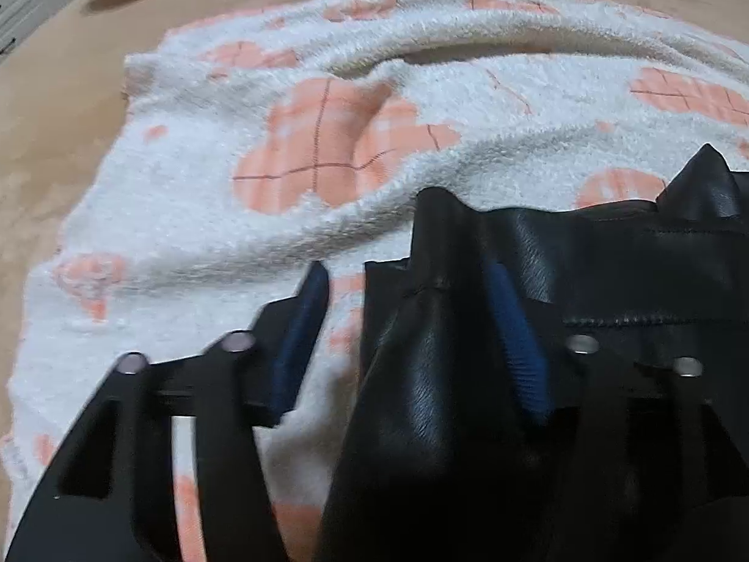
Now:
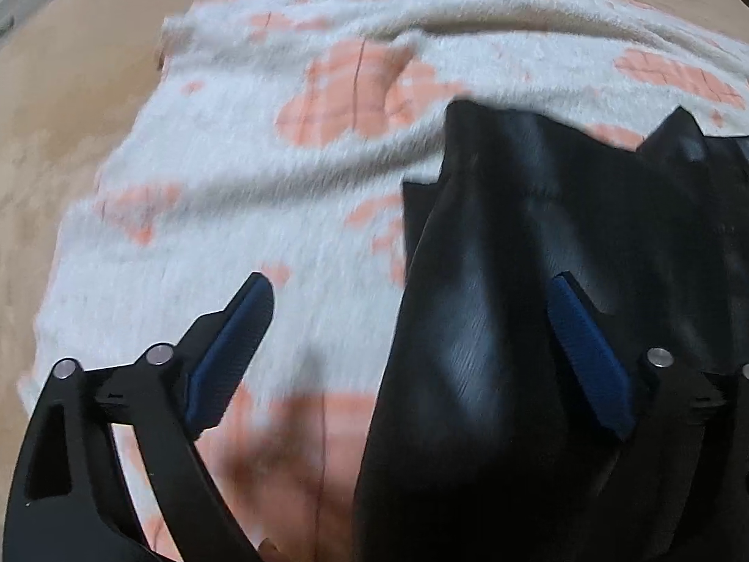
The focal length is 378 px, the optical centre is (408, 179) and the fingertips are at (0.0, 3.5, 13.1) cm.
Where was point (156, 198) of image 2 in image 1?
[105, 270]
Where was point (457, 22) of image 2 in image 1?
[446, 47]
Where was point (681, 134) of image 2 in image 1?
[708, 180]
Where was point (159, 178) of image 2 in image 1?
[110, 246]
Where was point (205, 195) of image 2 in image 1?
[151, 272]
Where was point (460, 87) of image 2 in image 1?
[447, 128]
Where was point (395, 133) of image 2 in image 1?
[360, 198]
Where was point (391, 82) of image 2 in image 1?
[363, 128]
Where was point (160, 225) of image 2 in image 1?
[112, 299]
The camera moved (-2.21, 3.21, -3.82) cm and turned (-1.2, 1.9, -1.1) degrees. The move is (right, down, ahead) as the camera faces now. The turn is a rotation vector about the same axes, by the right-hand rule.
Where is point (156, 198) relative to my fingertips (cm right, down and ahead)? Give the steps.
In image 1: (105, 270)
Lens distortion: too large to triangulate
Depth by eye ≈ 19.1 cm
Right of the camera ≈ -15.2 cm
Down from the camera ≈ 1.1 cm
From the fingertips = (right, down, depth) - fingertips = (-15.2, 1.1, 19.1) - (0.0, 3.5, 13.1) = (-15.2, -2.4, 6.0) cm
Between the fingers? no
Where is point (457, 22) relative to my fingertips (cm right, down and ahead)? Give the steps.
In image 1: (446, 47)
Lens distortion: too large to triangulate
Depth by eye ≈ 32.0 cm
Right of the camera ≈ 4.4 cm
Down from the camera ≈ -14.2 cm
From the fingertips = (right, down, depth) - fingertips = (4.4, -14.2, 32.0) - (0.0, 3.5, 13.1) = (4.4, -17.7, 18.9) cm
Between the fingers? no
